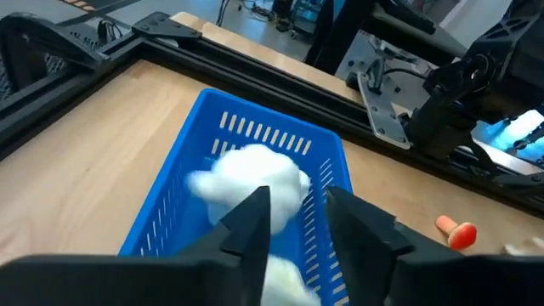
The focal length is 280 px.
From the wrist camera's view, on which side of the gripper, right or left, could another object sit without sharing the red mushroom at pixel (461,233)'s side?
Left.
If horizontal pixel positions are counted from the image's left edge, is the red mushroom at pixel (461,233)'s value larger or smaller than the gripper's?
Larger.
